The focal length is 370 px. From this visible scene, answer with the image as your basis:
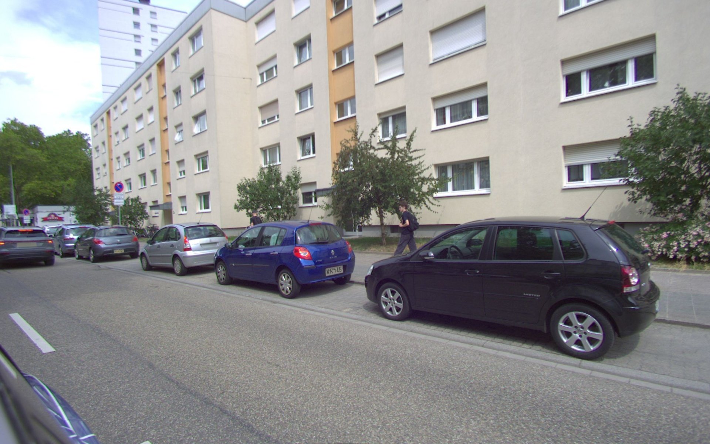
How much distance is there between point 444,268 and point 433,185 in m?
9.29

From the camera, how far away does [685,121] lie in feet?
27.5

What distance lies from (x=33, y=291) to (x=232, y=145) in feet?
58.0

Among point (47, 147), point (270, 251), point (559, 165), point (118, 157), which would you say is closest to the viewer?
point (270, 251)

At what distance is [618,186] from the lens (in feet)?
36.7

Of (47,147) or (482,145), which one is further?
(47,147)

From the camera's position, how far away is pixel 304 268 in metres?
6.95

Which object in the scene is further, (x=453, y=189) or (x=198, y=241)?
(x=453, y=189)

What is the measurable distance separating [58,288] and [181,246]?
9.66 ft

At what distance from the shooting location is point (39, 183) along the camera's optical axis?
198 ft

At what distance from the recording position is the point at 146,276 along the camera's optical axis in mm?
11292

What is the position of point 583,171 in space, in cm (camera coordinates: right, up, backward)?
(775, 160, -1222)

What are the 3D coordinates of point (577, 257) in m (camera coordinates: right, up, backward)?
(2.37, -0.37, -3.84)

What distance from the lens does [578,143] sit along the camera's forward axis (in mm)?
12023

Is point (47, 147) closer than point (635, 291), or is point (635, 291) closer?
point (635, 291)

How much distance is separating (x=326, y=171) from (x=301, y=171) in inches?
85.6

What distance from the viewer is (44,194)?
59.2 m

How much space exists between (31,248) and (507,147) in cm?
1735

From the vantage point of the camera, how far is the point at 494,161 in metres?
13.8

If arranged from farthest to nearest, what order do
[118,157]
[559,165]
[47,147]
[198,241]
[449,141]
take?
[47,147], [118,157], [449,141], [559,165], [198,241]

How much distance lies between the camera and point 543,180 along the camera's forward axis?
12.7 metres

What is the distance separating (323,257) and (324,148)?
559 inches

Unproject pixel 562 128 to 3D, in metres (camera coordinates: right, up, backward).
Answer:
(7.03, 2.96, -12.18)
